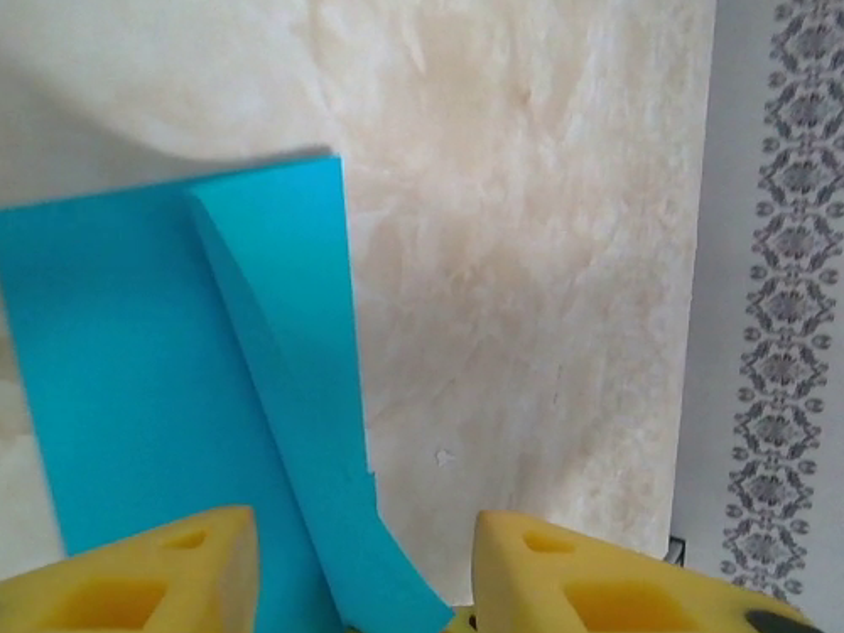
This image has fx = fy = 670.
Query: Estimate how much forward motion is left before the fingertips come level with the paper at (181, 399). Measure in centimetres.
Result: 5.8
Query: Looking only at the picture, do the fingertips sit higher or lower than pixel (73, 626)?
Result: higher
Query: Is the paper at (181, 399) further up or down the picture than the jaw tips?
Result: up
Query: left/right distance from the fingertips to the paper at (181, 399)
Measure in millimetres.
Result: left: 42
